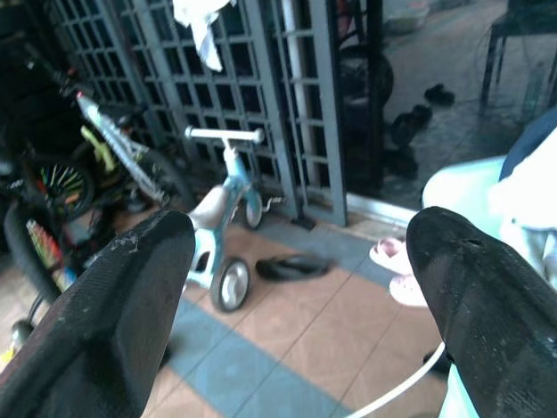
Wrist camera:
the camera and the surface at (193, 208) more than 300 cm apart? -> No.
Quick one: depth of the surface at (361, 380)? Measure in centimeters. -> 90.0
Going by depth from the camera, is the surface at (246, 361) the nearer one relative to the surface at (182, 84)? -> Yes.
What's the straight distance from the surface at (182, 84) over to the surface at (246, 361)? Measure in centimeters. -> 107.0
What's the depth of the surface at (287, 408) in this frame? Measure in centimeters. -> 88.0
distance from camera to the surface at (299, 114)? Measure in centimeters. -> 118.0
Is the surface at (326, 78) less than 50 cm away from where the picture was taken? -> No.
